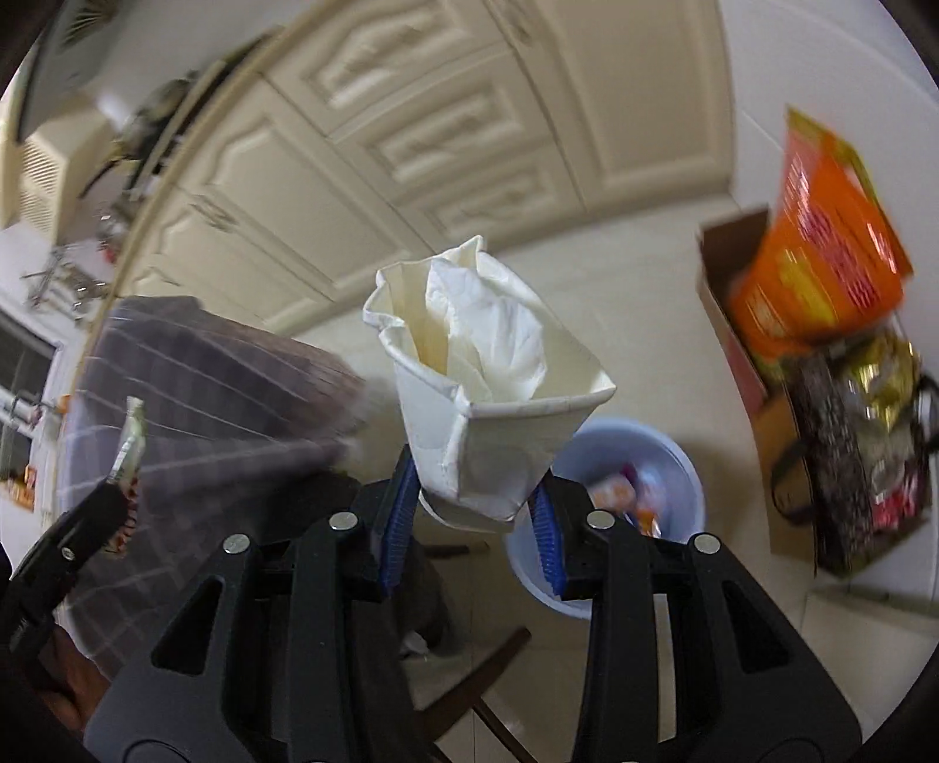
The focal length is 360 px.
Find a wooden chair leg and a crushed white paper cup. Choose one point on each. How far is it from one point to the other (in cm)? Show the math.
Wooden chair leg: pixel (486, 669), depth ≈ 39.7 cm
Crushed white paper cup: pixel (493, 404), depth ≈ 6.8 cm
Difference across the image ≈ 45.3 cm
Depth difference = 39.7 − 6.8 = 32.9 cm
Straight-line distance = √(difference across the image² + depth difference²) = √(45.3² + 32.9²) = 56.0 cm
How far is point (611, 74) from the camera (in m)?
0.468
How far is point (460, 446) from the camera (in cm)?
7.4
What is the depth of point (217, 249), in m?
0.829
